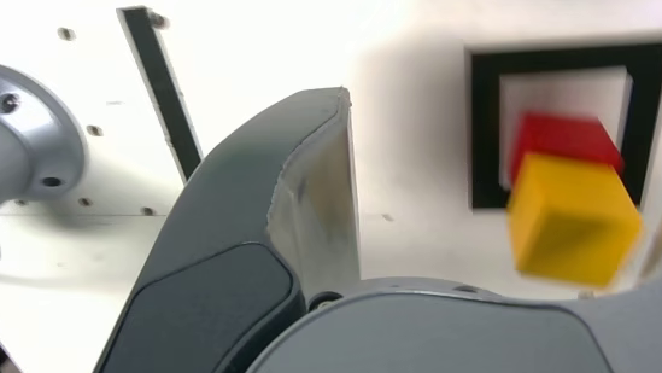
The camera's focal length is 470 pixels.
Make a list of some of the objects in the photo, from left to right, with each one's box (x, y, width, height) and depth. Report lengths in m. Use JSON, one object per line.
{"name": "black strip", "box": [117, 7, 84, 174], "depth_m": 0.273}
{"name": "yellow cube", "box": [508, 153, 134, 134], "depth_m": 0.192}
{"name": "red cube", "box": [510, 112, 113, 71], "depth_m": 0.233}

